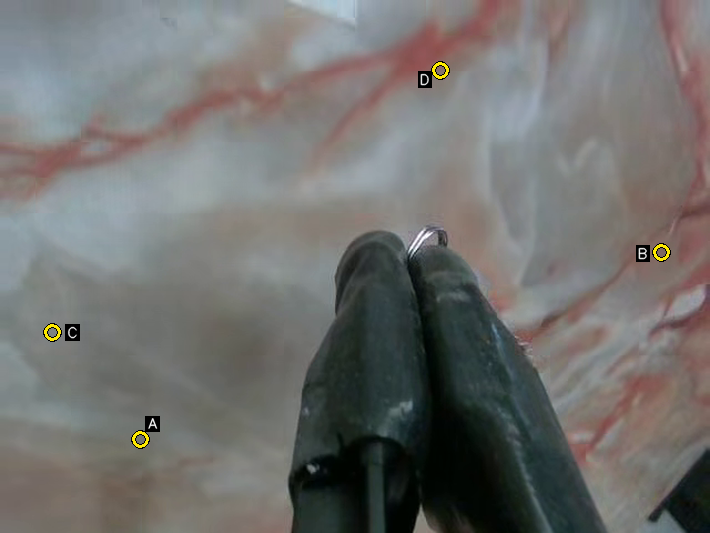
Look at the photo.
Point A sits 17.3 cm from the camera.
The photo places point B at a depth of 23.0 cm.
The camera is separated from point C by 14.0 cm.
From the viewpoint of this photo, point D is 14.3 cm away.
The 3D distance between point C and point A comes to 5.8 cm.
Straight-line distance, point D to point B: 16.9 cm.
